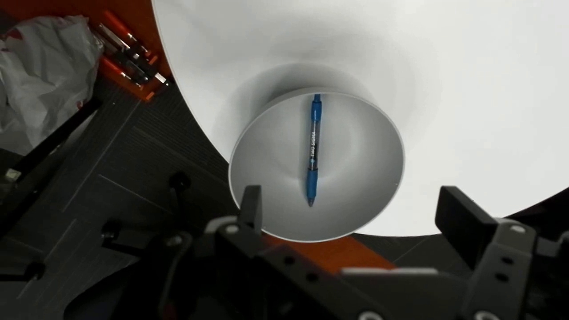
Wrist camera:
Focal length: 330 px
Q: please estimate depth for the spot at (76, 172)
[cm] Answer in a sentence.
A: Seen from the camera, the spot at (76, 172) lies at a depth of 115 cm.
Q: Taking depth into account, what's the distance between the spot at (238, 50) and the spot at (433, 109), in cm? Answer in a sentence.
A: The vector from the spot at (238, 50) to the spot at (433, 109) has a length of 22 cm.
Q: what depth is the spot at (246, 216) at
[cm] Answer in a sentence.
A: Looking through the camera, the spot at (246, 216) is about 13 cm away.
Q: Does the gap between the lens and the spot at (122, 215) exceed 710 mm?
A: yes
